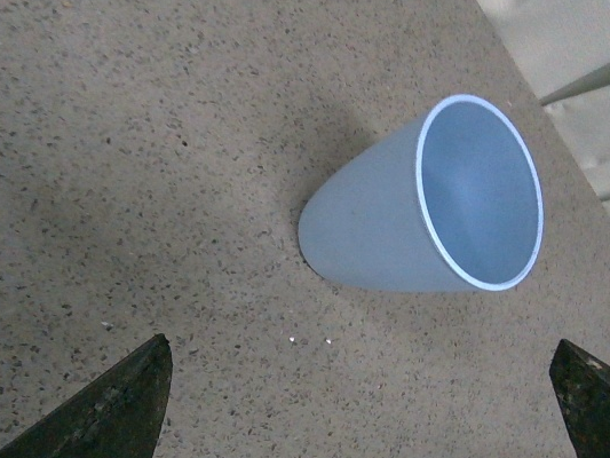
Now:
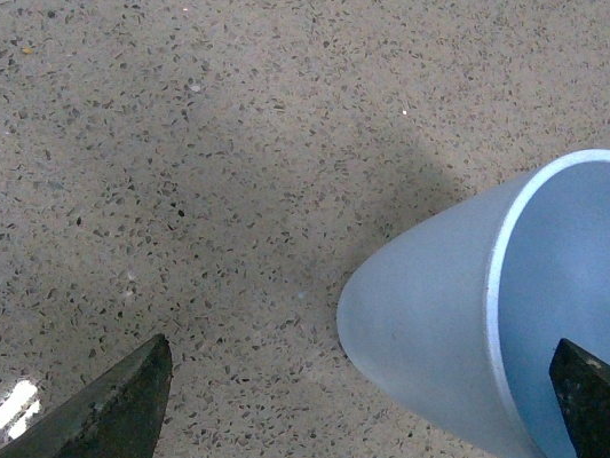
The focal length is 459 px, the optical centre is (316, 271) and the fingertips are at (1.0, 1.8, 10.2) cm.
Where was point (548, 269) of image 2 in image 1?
[444, 185]
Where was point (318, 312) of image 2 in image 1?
[284, 227]
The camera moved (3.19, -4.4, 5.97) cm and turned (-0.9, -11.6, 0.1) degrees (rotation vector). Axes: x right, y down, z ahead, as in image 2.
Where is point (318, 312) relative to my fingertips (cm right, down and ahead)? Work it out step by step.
In image 1: (284, 227)
Lens distortion: small
Corrected for the turn = (284, 227) rotated by (0.9, 11.6, -0.1) degrees = (377, 219)
Parallax in y = 219 − 312 = -93 px
Pixels from centre = 219 − 271 = -52 px
Depth = (focal length × move down − pixels from centre × move ahead) / parallax = (459 × (-4.4) − (-52) × 5.97) / (-93) = (-2019.6 − (-310.44)) / (-93) = -1709.16 / (-93) = 18.4 cm
Right of the camera = (x − centre x) × depth / focal length = (318 − 316) × 18.4 / 459 = 0.1 cm
Down from the camera = (y − centre y) × depth / focal length = (312 − 271) × 18.4 / 459 = 1.6 cm
Offset = (right, down, depth) − fingertips = (0.1, 1.6, 18.4) − (1.0, 1.8, 10.2) = (-0.9, -0.2, 8.2) cm
Between the fingers? no
